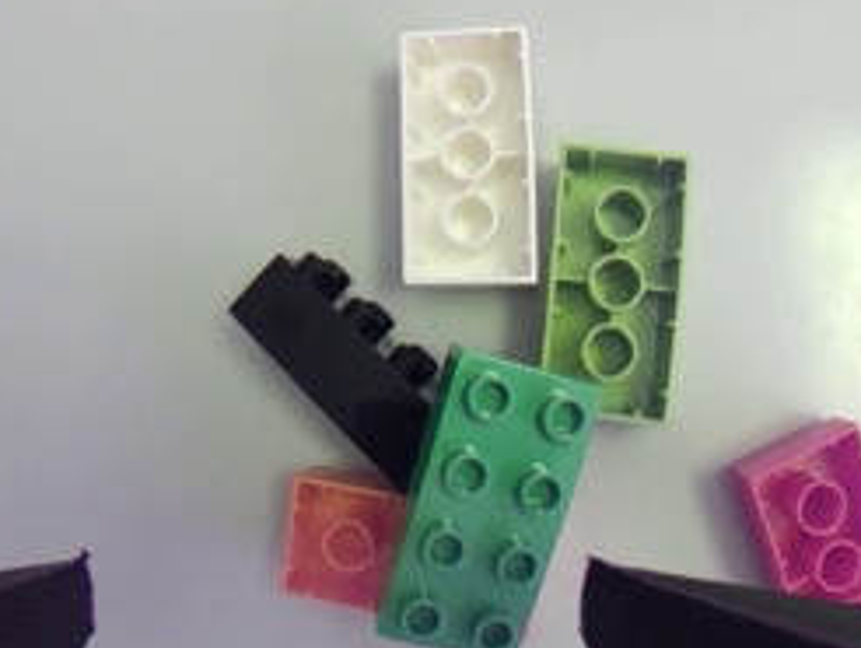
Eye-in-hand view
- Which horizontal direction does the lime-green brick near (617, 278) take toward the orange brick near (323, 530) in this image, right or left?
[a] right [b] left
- b
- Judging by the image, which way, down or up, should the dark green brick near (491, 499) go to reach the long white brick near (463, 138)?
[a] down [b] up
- b
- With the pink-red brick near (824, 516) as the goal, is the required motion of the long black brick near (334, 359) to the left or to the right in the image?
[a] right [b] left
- a
